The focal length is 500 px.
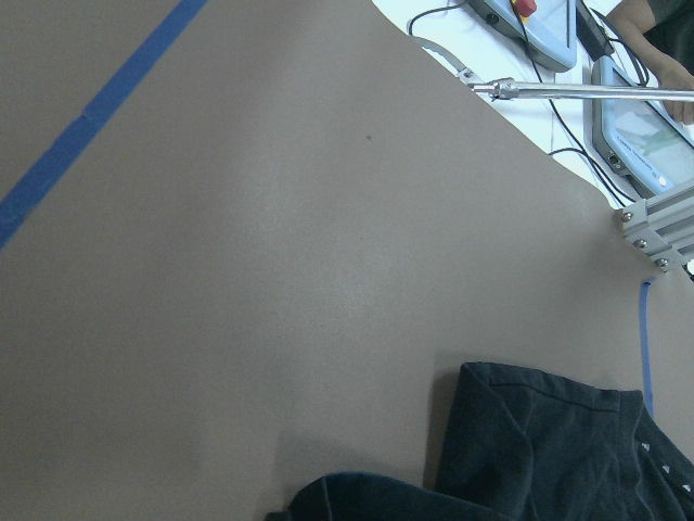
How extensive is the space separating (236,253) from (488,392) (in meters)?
0.153

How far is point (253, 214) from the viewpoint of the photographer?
0.241 metres

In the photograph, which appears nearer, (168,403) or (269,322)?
(168,403)

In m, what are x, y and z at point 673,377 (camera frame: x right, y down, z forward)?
(0.265, 0.092, 0.408)

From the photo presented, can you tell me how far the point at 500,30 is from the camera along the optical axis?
2.285ft

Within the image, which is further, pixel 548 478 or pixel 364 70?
pixel 364 70

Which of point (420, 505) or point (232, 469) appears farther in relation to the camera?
point (420, 505)

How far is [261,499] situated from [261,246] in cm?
10.8

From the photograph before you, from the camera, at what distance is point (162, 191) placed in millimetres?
219

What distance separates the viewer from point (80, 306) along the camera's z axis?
18.5 centimetres

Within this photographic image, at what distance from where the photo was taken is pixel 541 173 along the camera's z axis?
405mm

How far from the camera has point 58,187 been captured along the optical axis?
7.70 inches

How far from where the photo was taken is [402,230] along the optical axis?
0.966ft

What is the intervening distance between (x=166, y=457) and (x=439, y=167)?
0.787ft

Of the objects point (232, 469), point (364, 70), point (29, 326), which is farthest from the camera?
point (364, 70)

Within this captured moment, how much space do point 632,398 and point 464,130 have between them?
0.224m

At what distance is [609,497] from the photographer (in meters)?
0.305

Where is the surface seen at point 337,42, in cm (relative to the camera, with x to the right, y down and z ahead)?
(-0.6, -14.2, 32.4)

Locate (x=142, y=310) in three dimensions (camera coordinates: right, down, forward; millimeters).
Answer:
(-80, 19, 197)

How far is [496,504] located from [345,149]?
0.204m

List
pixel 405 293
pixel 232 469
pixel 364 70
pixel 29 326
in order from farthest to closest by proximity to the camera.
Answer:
1. pixel 364 70
2. pixel 405 293
3. pixel 232 469
4. pixel 29 326

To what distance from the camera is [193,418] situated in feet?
0.632

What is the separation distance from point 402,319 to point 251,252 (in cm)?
9.0
